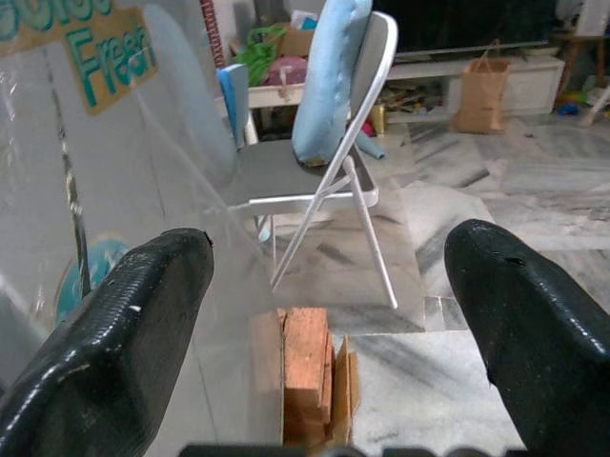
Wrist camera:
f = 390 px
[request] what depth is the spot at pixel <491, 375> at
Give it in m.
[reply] 0.083 m.
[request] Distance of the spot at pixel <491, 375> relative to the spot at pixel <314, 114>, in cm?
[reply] 91.8 cm.
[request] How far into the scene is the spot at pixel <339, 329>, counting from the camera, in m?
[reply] 1.107 m.
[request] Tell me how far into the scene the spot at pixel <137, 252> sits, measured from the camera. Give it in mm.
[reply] 79 mm.
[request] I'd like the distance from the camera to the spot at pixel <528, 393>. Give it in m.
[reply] 0.069 m.
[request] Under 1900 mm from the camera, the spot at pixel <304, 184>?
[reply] Yep.
